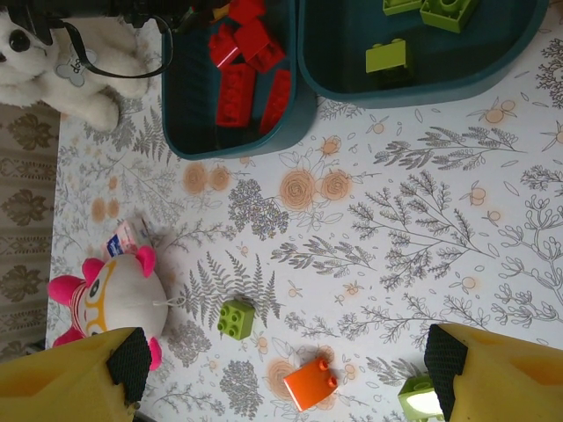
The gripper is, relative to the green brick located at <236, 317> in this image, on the right.
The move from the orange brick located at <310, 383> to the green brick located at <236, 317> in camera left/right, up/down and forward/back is 0.074m left, 0.042m up and 0.055m forward.
